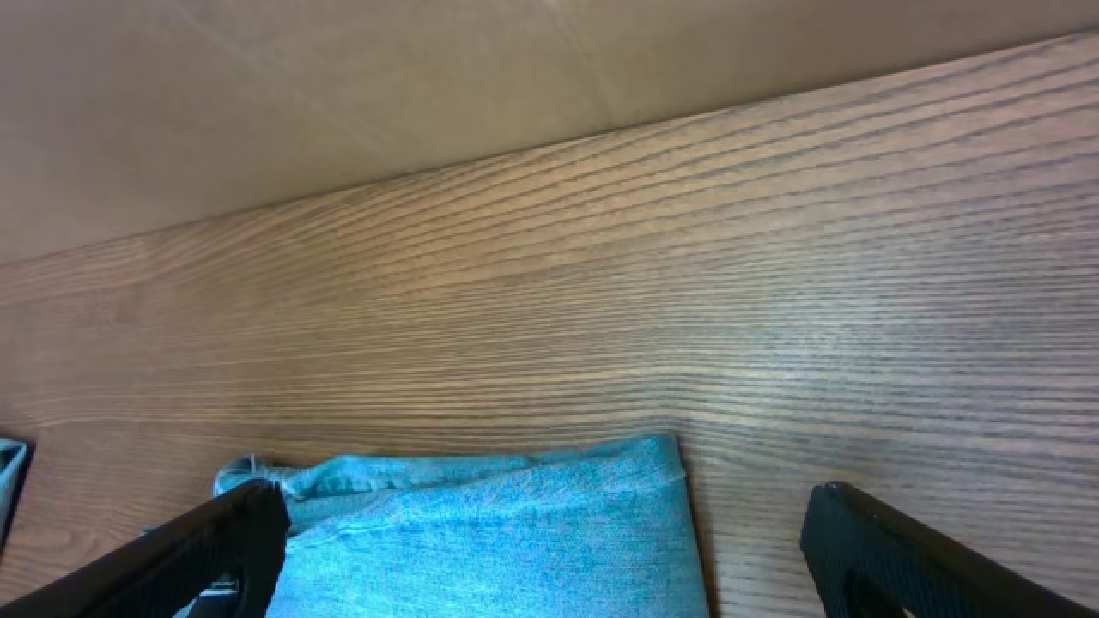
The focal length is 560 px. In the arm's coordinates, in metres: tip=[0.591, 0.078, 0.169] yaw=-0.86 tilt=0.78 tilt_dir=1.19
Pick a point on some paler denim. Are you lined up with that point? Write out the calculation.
Paler denim: pixel (546, 533)
Spot straight below the gripper: (707, 470)
Offset right in the image ≈ -0.061 m
Offset up in the image ≈ -0.025 m
Image right, in the arm's axes = (cos(yaw), sin(yaw)) = (cos(-0.86), sin(-0.86)) = (0.652, -0.758)
Image up, in the arm's axes = (-sin(yaw), cos(yaw)) = (0.758, 0.652)
Move = offset right * image right + offset up * image up = -0.061 * (0.652, -0.758) + (-0.025) * (0.758, 0.652) = (-0.059, 0.030) m
New position = tip + move = (0.591, 0.078) + (-0.059, 0.030) = (0.532, 0.108) m
Distance to move = sqrt((-0.059)^2 + 0.030^2) = 0.066 m
Lined up (within 0.02 m)? 0.066 >= 0.02, so no
